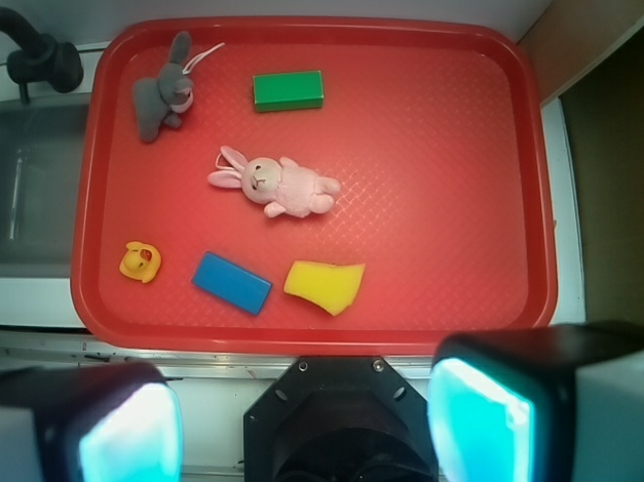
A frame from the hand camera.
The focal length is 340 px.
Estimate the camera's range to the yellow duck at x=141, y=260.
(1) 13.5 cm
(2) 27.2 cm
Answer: (2)
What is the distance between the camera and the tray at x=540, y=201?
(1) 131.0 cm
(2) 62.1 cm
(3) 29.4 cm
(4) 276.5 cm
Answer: (3)
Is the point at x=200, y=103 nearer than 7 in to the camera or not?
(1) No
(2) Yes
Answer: (1)
